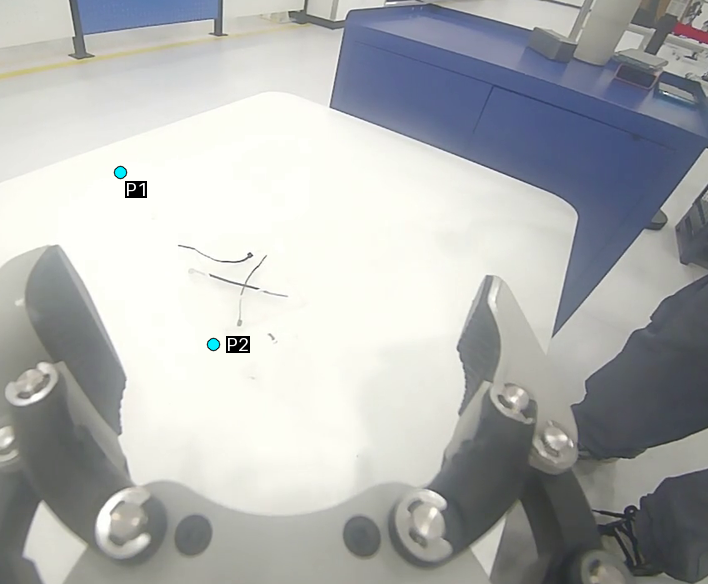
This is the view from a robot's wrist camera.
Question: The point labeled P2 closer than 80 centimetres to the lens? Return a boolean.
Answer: True

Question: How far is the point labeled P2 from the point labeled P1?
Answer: 30.1 centimetres

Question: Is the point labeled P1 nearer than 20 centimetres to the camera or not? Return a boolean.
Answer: False

